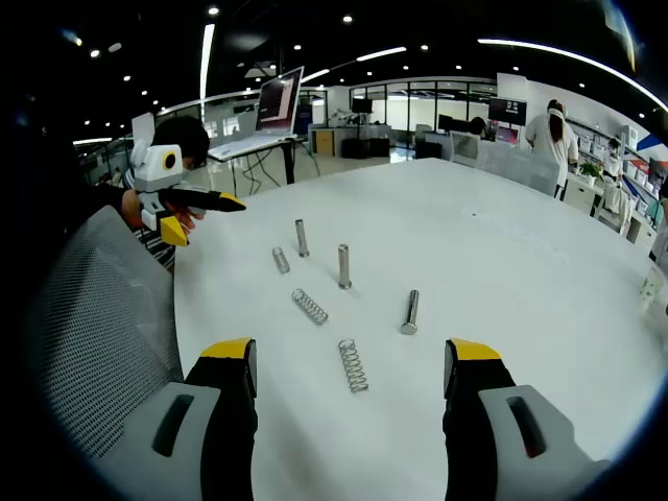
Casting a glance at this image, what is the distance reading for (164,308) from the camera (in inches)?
9.67

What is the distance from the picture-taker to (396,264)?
32.4 cm

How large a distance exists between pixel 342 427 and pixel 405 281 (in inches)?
7.98

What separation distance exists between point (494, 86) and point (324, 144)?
4283 mm

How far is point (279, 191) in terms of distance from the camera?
65.5 cm

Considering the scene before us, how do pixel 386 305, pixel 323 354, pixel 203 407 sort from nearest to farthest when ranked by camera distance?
pixel 203 407 → pixel 323 354 → pixel 386 305

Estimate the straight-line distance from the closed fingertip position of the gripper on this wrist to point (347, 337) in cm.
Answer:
9.8

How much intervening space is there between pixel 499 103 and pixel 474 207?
3.40m

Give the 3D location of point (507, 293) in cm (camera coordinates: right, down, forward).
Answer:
(23.7, 6.7, 24.8)

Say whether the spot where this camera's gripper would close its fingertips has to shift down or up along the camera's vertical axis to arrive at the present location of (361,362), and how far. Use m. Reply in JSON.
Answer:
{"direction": "down", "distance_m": 0.049}

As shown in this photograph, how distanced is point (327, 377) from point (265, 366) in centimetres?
6.2

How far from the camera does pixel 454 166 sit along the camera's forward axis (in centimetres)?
102.7

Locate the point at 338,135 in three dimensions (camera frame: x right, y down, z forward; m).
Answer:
(-0.086, -2.482, 4.459)

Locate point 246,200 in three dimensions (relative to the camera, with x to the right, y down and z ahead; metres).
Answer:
(-0.283, -0.137, 0.602)

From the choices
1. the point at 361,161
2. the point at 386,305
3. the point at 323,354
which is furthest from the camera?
the point at 361,161

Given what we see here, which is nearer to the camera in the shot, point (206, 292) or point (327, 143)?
point (206, 292)

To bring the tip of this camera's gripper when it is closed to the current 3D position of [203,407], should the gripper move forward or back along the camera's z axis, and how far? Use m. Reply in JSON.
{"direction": "back", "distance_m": 0.079}

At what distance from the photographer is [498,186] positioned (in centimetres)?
74.8

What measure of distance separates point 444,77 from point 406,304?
594.4 centimetres

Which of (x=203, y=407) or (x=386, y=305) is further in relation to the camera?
(x=386, y=305)

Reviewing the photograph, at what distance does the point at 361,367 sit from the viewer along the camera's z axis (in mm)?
186

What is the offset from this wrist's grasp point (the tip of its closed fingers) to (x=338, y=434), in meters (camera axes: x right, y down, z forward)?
(-0.007, 0.088, 0.004)

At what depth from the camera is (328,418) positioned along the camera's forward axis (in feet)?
0.47

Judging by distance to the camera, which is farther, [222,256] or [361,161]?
[361,161]

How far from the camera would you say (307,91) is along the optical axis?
4.81m

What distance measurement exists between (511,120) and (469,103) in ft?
6.54

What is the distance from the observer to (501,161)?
819 millimetres
